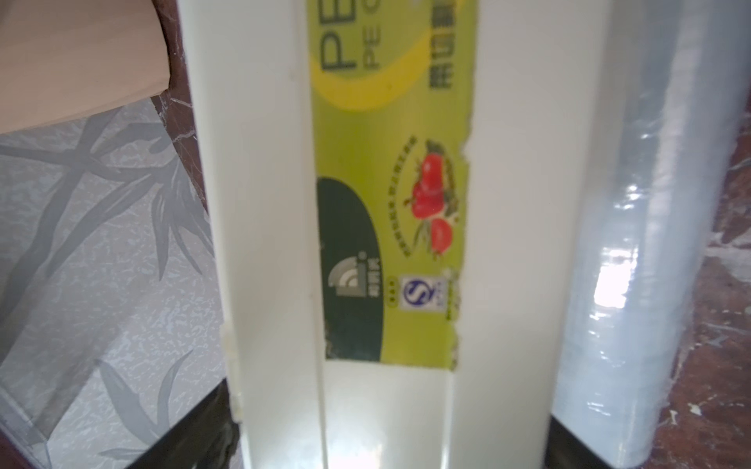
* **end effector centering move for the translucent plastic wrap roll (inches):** right 4.3, up 1.5
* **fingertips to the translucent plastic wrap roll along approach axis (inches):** 1.4
